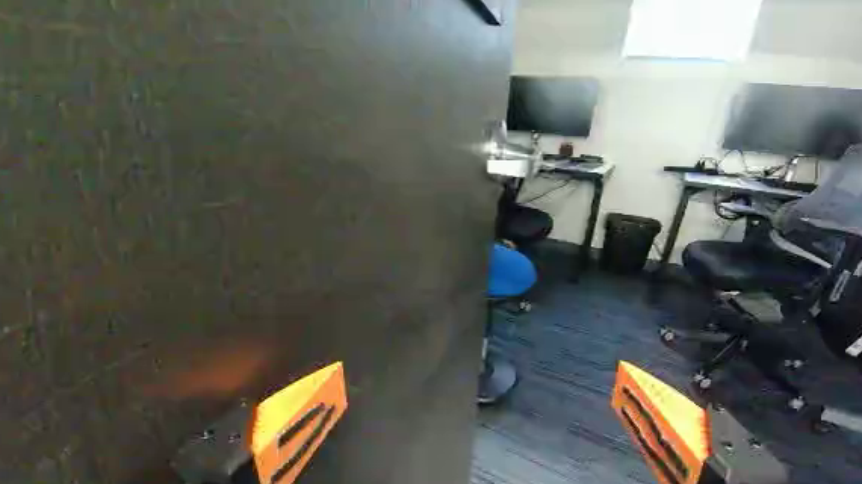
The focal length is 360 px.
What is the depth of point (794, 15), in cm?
194.5
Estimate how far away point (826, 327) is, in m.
2.06
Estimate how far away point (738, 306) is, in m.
1.49
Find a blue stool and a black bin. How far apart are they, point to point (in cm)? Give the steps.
Blue stool: at (510, 268), depth ~ 120.3 cm
Black bin: at (631, 233), depth ~ 255.8 cm
Gap across the image ~ 106.1 cm
Depth gap = 255.8 - 120.3 = 135.5 cm
Total distance = sqrt(gap across the image**2 + depth gap**2) = sqrt(106.1**2 + 135.5**2) = 172.1 cm
